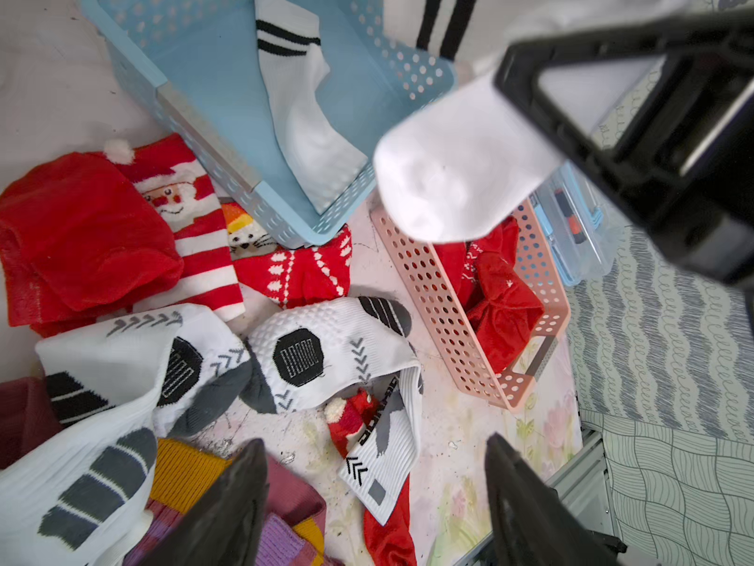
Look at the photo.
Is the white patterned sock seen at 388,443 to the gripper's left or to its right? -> I'd say right.
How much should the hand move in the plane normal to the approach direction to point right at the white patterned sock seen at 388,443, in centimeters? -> It's 1.3 cm right and 21.3 cm down in the gripper's frame.
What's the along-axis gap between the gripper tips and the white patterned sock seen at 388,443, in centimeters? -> Roughly 16.4 cm ahead of the tips.
